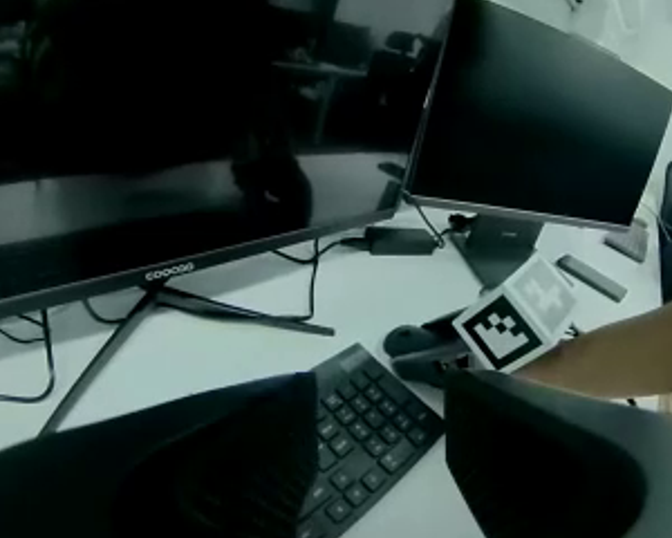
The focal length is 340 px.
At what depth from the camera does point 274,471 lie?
0.301 feet

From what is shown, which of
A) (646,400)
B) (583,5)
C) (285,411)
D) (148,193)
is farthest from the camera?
(583,5)

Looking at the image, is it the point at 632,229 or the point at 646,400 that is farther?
the point at 632,229

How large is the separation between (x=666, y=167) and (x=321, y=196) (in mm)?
2698

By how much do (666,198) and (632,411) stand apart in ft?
8.446

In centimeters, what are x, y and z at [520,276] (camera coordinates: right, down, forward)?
(14.7, 1.0, 24.8)

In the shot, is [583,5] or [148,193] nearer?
[148,193]

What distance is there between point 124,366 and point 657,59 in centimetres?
333.6

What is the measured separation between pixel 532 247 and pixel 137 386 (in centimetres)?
73.3

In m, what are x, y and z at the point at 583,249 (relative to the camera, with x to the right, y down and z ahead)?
(0.651, -0.029, 0.757)

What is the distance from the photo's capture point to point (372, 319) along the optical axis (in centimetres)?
45.6

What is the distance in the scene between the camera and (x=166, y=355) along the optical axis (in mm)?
352

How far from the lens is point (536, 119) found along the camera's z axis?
1.449 feet

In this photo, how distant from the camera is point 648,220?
1142mm

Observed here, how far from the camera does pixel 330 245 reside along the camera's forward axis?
576mm

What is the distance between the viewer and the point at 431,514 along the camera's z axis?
0.838 ft

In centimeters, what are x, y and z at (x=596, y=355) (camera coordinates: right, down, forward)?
(19.9, 7.6, 22.0)

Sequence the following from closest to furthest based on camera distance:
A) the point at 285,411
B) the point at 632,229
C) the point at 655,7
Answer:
1. the point at 285,411
2. the point at 632,229
3. the point at 655,7

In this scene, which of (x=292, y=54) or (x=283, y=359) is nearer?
(x=292, y=54)

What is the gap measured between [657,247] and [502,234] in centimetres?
82.6

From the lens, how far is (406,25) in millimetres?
297

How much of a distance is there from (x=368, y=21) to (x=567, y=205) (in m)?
0.509

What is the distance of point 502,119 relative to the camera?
439 mm
